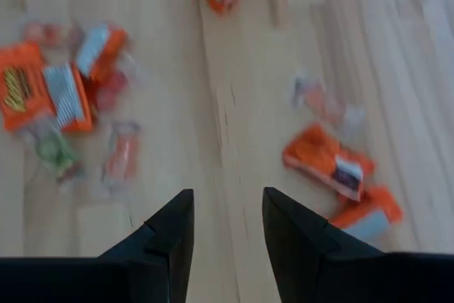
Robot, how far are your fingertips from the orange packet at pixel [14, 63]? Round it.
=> Approximately 26 centimeters
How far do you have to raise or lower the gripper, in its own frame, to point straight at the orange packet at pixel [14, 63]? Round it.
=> Up by 4 centimeters
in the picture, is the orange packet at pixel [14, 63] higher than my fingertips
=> Yes
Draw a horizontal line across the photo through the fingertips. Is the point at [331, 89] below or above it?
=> Above
